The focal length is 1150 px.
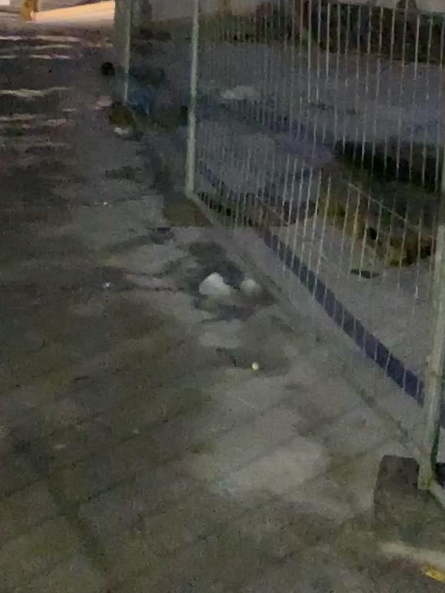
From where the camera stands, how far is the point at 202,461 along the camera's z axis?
3405 millimetres

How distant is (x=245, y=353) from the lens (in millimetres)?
4255

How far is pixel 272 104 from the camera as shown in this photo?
4.77 m

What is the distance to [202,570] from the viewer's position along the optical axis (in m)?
2.84

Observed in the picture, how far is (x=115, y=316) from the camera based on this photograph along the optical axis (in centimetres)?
456

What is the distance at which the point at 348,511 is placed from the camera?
316 cm

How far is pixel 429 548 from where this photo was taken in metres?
2.97
